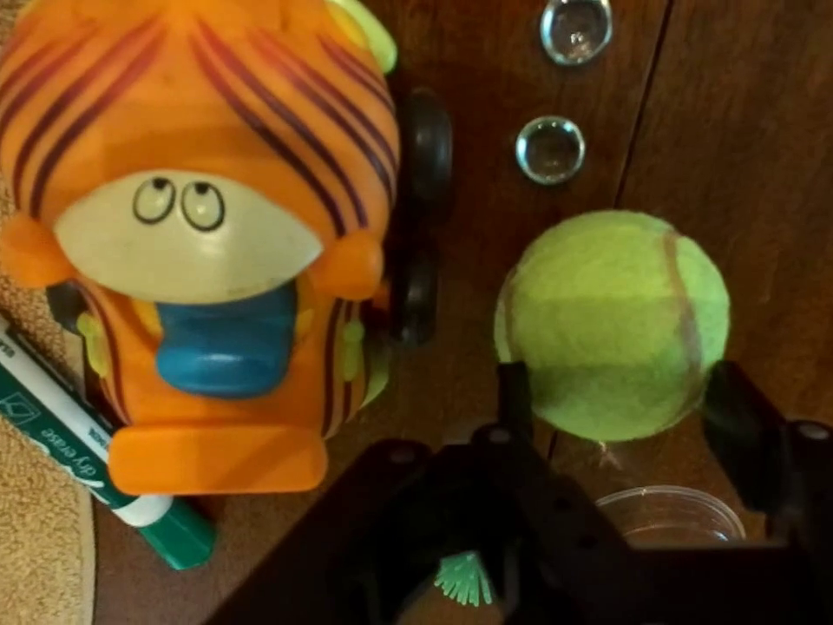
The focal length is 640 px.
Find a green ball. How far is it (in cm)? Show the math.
Pixel: (611, 312)
Opposite edges: (556, 427), (664, 221)
Size in pixels = √((664 - 556)² + (427 - 221)²) = 233 px
Physical size ≈ 5.7 cm
Depth = focal length · physical size / size in pixels = 640 · 5.7 / 233 = 15.7 cm
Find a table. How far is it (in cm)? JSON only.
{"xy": [814, 304], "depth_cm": 21.9}
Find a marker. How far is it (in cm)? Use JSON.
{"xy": [50, 426], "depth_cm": 18.1}
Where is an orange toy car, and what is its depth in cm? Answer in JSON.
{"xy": [206, 121], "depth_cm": 11.4}
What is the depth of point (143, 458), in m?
0.144
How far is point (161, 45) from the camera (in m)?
0.112
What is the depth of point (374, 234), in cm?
13.1
